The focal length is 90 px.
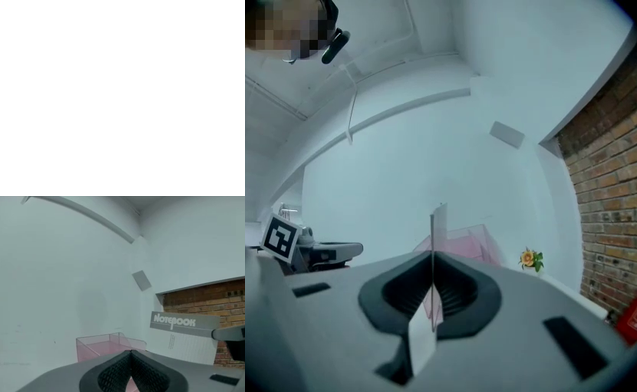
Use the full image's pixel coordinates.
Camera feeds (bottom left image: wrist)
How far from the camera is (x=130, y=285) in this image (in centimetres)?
93.3

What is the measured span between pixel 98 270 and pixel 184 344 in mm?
716

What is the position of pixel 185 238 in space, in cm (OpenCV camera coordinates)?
(66.0, -63.1, 78.4)

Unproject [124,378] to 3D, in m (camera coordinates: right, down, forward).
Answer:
(0.000, 0.092, 0.072)

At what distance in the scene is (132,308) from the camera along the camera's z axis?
0.875 meters

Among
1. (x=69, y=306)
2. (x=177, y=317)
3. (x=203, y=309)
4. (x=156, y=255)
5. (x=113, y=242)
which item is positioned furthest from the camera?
(x=156, y=255)

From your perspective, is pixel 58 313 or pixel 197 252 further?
pixel 197 252

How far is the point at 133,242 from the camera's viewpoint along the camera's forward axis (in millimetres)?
1105

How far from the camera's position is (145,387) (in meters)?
0.058

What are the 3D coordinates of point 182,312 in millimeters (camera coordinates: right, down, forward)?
(641, 173, 816)

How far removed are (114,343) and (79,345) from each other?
23.5 centimetres

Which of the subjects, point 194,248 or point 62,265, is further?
point 194,248

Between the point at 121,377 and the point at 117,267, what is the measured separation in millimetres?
873

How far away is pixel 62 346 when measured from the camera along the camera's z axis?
0.410 m

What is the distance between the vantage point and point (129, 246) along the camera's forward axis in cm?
108.5

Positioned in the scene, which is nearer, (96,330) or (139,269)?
(96,330)

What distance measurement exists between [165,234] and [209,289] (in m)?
0.826

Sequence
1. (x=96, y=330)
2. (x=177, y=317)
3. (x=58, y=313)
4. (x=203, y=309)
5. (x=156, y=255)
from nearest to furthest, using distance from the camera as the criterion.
(x=177, y=317)
(x=58, y=313)
(x=96, y=330)
(x=203, y=309)
(x=156, y=255)

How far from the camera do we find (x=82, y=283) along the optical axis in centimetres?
60.2

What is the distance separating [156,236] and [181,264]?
1.871 feet

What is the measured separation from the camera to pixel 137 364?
3.03 inches

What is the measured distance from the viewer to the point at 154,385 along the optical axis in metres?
0.051

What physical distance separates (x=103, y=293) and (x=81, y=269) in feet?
0.772
